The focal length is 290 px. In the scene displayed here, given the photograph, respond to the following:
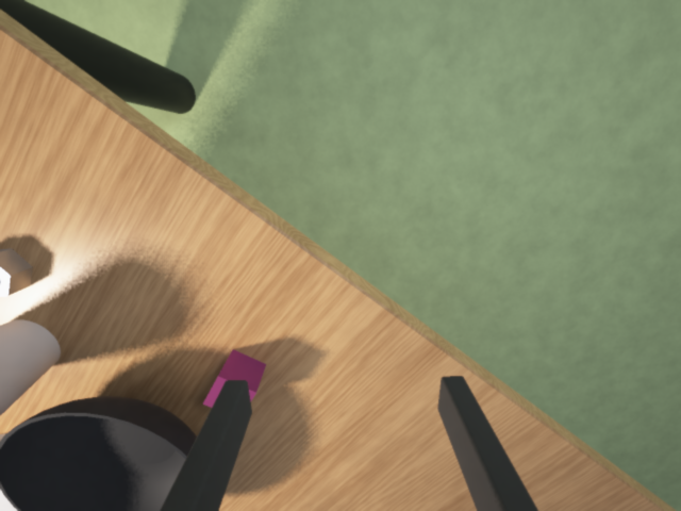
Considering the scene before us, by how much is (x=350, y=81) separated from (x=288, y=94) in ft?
0.511

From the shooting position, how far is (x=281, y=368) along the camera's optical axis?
10.29 inches

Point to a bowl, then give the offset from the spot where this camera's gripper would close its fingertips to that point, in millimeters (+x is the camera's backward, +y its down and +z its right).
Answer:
(94, 457), offset (-172, 146, -247)

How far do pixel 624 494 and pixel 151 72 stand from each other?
94.0 centimetres

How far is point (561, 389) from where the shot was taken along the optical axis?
1040 mm

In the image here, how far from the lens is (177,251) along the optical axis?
22.3cm

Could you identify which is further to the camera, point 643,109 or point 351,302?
point 643,109

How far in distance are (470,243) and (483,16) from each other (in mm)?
549

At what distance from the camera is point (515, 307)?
927 mm

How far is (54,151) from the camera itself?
0.199 m

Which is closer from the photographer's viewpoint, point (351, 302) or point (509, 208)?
point (351, 302)

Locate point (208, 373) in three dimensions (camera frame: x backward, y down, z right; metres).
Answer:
(-0.263, 0.106, -0.120)

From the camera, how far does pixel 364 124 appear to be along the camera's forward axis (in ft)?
2.446

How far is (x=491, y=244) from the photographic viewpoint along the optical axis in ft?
2.806

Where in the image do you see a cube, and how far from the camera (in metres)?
[237, 371], 0.237 metres

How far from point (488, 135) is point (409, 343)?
714mm

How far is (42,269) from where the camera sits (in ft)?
0.750

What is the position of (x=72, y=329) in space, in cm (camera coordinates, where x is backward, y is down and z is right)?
(-24.7, 6.3, -22.8)

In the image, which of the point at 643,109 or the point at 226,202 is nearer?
the point at 226,202
